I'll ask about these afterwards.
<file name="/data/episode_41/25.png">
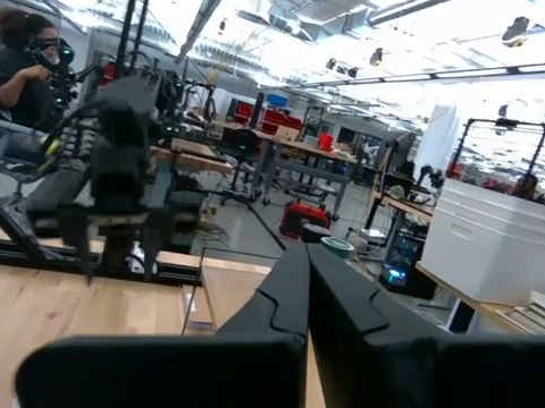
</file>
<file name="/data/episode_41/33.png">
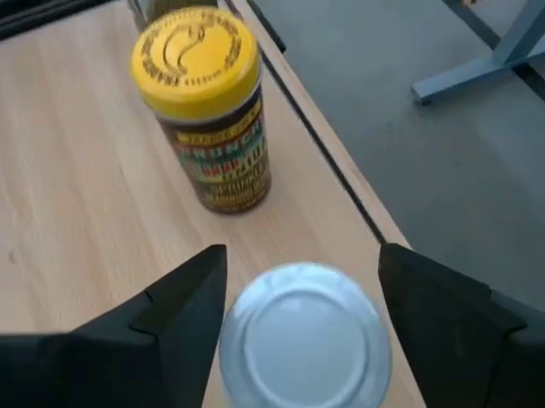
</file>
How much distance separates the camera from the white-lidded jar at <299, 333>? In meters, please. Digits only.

0.08

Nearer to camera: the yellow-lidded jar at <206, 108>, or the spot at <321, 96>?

yellow-lidded jar at <206, 108>

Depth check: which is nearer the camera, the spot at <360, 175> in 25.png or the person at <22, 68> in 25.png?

person at <22, 68> in 25.png

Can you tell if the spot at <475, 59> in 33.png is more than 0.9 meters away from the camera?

yes

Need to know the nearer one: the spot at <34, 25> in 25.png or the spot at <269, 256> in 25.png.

spot at <34, 25> in 25.png

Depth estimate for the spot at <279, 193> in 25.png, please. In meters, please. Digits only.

5.06

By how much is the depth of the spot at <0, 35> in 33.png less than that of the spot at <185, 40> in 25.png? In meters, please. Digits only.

4.56

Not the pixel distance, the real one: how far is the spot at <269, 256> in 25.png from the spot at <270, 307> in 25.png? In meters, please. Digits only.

3.28

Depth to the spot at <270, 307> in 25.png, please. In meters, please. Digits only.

0.07

